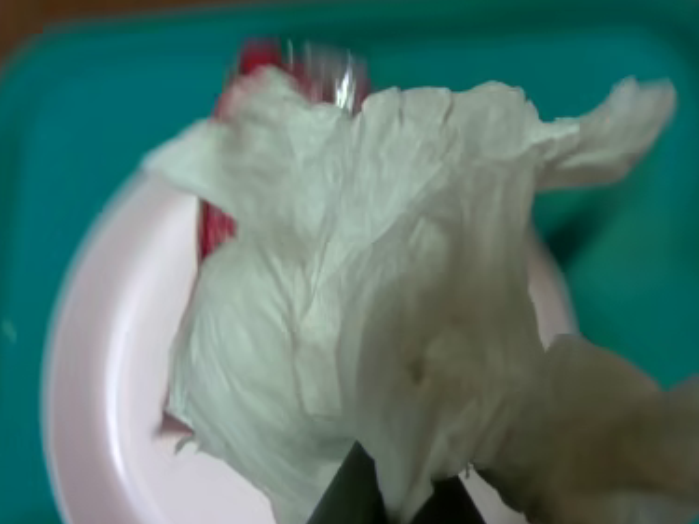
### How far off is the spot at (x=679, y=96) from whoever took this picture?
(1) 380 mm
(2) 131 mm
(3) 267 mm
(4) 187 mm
(4) 187 mm

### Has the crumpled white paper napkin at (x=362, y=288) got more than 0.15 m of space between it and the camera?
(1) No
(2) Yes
(1) No

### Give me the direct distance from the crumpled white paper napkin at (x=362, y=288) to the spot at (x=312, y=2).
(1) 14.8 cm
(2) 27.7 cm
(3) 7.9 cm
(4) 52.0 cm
(1) 14.8 cm

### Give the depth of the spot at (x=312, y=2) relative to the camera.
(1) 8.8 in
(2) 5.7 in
(1) 8.8 in

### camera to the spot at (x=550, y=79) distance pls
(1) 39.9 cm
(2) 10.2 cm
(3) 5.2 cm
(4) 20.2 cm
(4) 20.2 cm

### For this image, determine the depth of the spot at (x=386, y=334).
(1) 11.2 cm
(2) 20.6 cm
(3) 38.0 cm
(1) 11.2 cm

